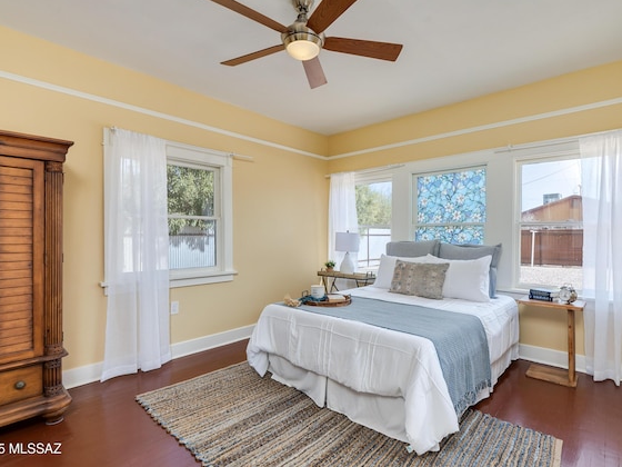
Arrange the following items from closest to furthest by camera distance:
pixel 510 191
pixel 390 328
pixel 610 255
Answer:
pixel 390 328, pixel 610 255, pixel 510 191

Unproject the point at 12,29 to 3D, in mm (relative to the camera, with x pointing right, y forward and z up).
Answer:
(-2195, 2530, 1504)

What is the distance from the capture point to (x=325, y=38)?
2062mm

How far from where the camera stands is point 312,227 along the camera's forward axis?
489 cm

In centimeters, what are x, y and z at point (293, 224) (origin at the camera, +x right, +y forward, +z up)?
(-23, 461, 13)

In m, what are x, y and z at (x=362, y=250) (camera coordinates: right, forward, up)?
(0.75, 4.80, -0.25)

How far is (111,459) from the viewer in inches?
73.8

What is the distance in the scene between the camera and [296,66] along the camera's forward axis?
295 centimetres

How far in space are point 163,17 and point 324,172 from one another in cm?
308

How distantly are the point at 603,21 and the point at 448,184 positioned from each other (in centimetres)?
191

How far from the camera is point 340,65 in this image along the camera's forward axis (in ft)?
9.65

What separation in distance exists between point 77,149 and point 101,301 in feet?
4.26

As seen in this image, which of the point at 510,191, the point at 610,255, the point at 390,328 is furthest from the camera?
the point at 510,191

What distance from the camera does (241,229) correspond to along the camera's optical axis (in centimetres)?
401

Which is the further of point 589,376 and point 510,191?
point 510,191

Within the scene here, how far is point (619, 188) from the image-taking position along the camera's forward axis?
2726 mm

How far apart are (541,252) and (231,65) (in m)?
3.29

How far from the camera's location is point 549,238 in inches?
127

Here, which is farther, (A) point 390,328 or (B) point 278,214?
(B) point 278,214

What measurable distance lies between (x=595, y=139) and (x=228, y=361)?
3909 millimetres

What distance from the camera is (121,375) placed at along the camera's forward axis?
2979 mm

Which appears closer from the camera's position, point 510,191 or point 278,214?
point 510,191

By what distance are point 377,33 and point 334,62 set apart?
1.73ft
